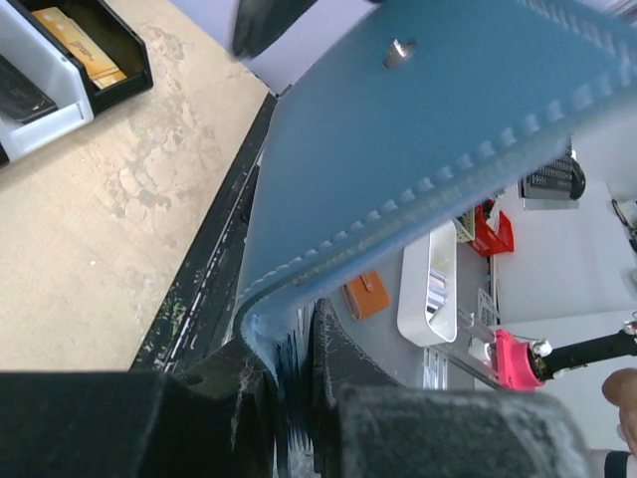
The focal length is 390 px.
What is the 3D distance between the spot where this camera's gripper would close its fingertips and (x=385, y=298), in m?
0.661

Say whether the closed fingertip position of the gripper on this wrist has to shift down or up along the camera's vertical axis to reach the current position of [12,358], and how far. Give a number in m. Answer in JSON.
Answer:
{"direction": "down", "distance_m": 0.094}

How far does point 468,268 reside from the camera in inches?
118.30

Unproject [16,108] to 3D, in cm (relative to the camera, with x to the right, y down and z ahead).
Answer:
(-37.8, -16.5, 47.1)

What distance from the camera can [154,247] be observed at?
533 millimetres

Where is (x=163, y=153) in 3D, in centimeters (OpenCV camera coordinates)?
(-24.8, -13.7, 59.7)

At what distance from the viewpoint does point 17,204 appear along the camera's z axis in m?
0.441

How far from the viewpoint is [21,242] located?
431mm

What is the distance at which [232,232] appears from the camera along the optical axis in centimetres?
63.0

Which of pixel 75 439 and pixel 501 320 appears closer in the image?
pixel 75 439

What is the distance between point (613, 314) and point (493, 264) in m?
1.011

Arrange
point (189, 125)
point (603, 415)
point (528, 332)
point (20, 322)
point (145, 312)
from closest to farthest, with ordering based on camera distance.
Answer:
point (20, 322), point (145, 312), point (189, 125), point (603, 415), point (528, 332)

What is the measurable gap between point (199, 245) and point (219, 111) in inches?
10.90

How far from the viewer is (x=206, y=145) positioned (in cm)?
65.9

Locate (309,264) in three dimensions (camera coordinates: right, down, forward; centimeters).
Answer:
(-0.2, 0.3, 6.2)

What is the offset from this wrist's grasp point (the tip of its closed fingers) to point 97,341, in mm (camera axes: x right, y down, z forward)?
(-255, 90, 297)

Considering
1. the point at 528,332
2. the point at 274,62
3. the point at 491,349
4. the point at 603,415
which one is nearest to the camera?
the point at 274,62

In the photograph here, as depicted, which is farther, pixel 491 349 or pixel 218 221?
pixel 491 349

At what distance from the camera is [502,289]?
10.295 ft

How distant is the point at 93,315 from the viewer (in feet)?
1.483

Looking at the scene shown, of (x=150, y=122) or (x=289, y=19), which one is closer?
(x=289, y=19)

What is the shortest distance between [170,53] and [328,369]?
752mm

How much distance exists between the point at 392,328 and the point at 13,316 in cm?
62.1

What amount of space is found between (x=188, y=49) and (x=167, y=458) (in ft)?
2.661

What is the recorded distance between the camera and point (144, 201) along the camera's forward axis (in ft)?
1.798

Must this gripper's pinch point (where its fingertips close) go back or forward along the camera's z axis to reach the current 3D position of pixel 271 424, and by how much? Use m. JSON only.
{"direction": "back", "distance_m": 0.060}

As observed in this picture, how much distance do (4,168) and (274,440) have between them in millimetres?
521
